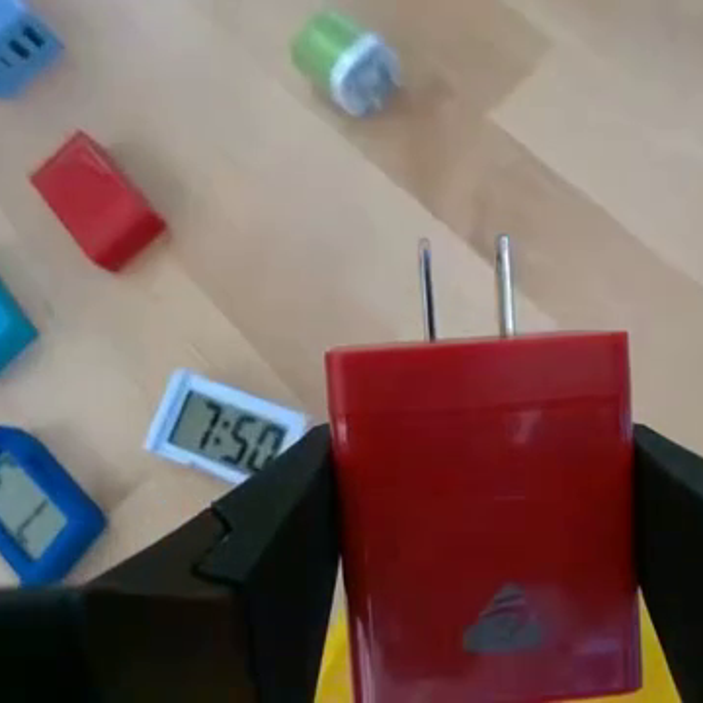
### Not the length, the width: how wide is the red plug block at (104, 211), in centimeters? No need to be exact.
3 centimeters

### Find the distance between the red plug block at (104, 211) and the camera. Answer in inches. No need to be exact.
11 inches

